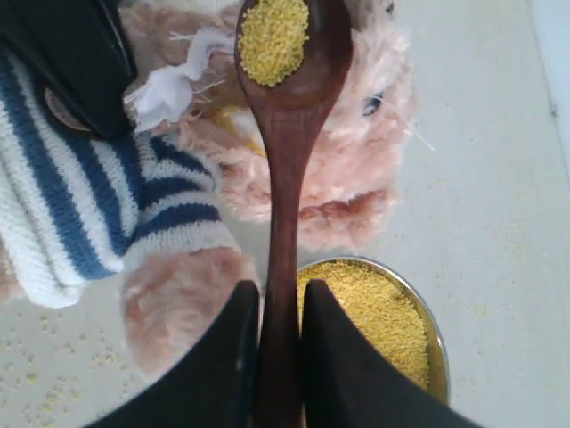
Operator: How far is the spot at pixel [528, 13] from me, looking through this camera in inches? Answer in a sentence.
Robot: The spot at pixel [528, 13] lies at roughly 19.2 in from the camera.
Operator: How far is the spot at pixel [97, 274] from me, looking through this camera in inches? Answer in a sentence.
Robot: The spot at pixel [97, 274] lies at roughly 6.2 in from the camera.
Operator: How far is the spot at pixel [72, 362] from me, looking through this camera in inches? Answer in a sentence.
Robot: The spot at pixel [72, 362] lies at roughly 9.4 in from the camera.
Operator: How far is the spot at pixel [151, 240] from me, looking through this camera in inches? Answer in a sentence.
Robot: The spot at pixel [151, 240] lies at roughly 6.1 in from the camera.
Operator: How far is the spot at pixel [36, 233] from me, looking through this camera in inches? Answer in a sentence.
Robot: The spot at pixel [36, 233] lies at roughly 5.6 in from the camera.
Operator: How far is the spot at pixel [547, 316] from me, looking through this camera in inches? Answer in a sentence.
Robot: The spot at pixel [547, 316] lies at roughly 16.1 in from the camera.
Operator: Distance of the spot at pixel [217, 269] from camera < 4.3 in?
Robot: no
